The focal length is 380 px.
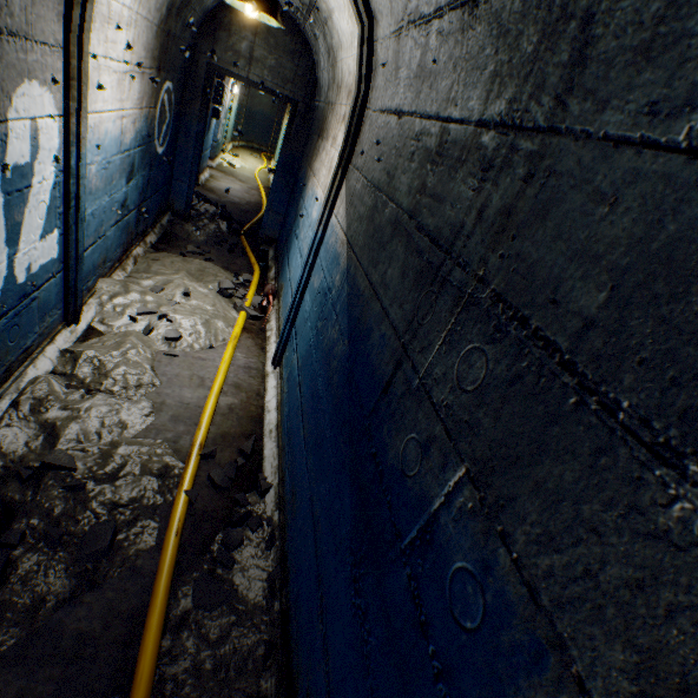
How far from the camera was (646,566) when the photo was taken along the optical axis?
19.9 inches

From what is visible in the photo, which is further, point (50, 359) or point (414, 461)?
point (50, 359)

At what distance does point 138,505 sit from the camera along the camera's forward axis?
2059 mm

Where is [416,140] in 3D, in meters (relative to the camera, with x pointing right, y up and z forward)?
(0.27, 0.84, 1.55)

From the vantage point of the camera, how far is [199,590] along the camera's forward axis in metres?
1.80

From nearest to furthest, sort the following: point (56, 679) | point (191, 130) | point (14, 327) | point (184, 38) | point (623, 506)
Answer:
point (623, 506)
point (56, 679)
point (14, 327)
point (184, 38)
point (191, 130)

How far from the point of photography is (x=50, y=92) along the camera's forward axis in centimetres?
200

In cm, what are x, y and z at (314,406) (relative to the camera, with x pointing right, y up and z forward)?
(-20, -32, 210)

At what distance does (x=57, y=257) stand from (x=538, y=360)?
3.00 meters

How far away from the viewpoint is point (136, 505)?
6.73ft

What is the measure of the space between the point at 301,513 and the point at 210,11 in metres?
5.91

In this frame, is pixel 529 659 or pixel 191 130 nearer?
pixel 529 659

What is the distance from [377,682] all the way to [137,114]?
438 cm

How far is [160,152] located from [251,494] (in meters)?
4.30

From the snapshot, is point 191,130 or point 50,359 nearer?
point 50,359

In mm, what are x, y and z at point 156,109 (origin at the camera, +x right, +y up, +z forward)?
(-2045, 2539, 3967)

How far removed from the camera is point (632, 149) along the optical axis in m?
0.65

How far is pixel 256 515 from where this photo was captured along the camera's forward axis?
2.26m

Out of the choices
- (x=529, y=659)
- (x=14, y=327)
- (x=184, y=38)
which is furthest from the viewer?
(x=184, y=38)

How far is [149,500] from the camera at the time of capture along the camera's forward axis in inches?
83.0

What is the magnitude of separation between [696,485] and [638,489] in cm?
7

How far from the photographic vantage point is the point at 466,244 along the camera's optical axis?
1.07m

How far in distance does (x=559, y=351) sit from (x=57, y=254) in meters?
3.02
